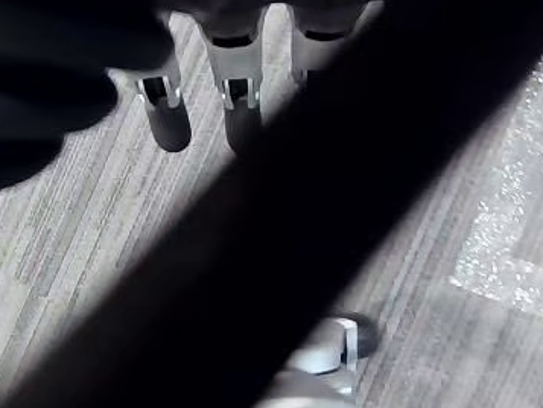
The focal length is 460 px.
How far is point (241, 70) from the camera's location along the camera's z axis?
13.5 cm

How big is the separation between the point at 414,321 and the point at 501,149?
0.242 metres

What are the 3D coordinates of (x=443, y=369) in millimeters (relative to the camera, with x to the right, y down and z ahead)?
(208, 202, 573)

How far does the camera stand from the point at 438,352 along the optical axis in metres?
0.578

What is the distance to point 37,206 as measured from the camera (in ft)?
2.540

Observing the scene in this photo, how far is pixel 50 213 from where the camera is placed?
2.501ft

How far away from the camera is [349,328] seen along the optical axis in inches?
22.78

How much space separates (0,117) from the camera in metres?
0.060

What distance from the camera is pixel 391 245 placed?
0.616 metres

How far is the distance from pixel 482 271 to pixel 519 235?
0.061 meters

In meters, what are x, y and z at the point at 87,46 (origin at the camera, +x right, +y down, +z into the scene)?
(-0.025, -0.021, 0.061)

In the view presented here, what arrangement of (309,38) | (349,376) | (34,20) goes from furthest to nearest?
(349,376) > (309,38) > (34,20)

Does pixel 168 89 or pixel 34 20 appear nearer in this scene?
pixel 34 20

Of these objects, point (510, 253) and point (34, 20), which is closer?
point (34, 20)

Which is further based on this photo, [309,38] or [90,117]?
[309,38]

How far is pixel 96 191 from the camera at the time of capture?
29.38 inches

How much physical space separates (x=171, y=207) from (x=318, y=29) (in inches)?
24.67

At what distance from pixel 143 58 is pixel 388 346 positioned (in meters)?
0.587

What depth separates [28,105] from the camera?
61 mm

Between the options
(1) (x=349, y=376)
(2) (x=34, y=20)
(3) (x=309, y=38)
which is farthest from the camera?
(1) (x=349, y=376)

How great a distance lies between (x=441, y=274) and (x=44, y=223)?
63.0cm

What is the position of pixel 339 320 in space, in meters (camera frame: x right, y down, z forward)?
(0.087, 0.150, 0.597)

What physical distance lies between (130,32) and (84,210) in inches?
29.32
